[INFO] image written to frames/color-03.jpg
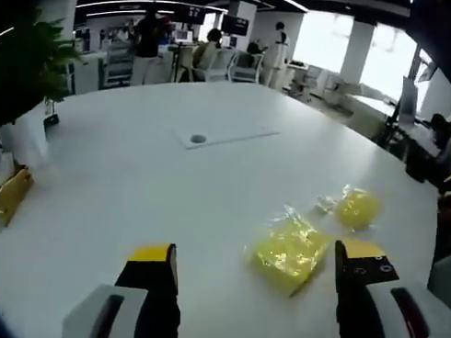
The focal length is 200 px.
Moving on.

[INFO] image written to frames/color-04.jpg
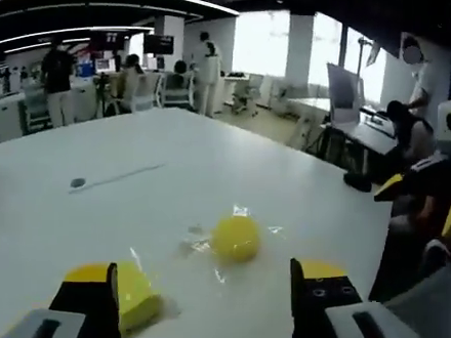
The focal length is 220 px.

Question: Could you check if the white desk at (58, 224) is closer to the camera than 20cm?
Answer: no

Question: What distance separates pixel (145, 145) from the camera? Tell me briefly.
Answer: The camera is 68.0cm from pixel (145, 145).

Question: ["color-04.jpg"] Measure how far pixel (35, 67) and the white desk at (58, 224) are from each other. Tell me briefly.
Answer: It's about 644.0cm.

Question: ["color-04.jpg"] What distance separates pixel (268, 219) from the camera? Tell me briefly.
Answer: Maybe 42.4cm.

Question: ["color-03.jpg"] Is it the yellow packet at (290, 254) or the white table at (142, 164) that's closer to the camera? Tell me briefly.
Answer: The yellow packet is nearer the lens.

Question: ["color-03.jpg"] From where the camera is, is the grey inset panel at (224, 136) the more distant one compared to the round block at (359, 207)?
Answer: yes

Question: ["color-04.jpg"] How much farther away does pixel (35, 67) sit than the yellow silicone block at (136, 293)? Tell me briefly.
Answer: Looks like 344.2cm.

